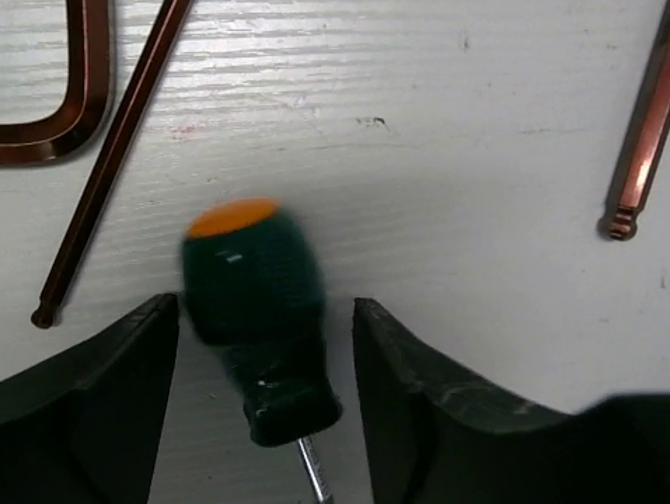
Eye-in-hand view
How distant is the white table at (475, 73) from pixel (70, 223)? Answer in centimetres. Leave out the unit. 11.5
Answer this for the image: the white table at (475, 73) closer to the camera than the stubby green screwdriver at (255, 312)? No.
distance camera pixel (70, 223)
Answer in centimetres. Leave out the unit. 13.7
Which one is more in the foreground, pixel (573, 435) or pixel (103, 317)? pixel (573, 435)
